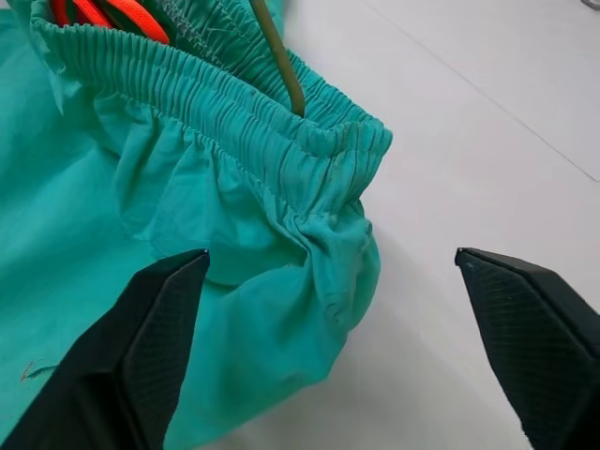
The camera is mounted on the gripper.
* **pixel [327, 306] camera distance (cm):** 10
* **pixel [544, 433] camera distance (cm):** 7
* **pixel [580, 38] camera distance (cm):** 38
